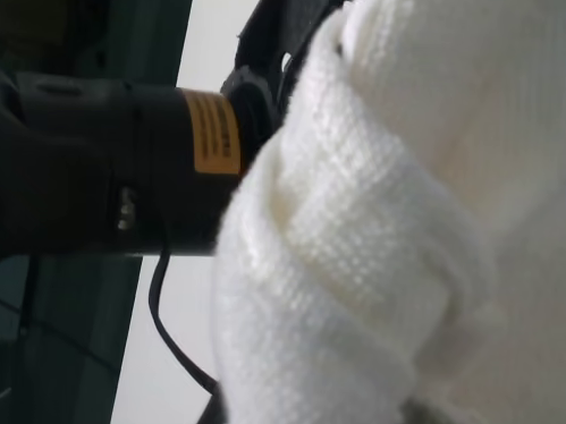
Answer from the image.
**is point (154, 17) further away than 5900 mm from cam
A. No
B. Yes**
A

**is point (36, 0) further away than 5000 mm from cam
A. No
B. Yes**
A

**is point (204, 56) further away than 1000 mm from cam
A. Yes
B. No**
B

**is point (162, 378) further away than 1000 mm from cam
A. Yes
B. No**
B

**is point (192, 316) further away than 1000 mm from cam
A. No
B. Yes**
A

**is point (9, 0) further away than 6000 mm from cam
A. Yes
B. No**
B

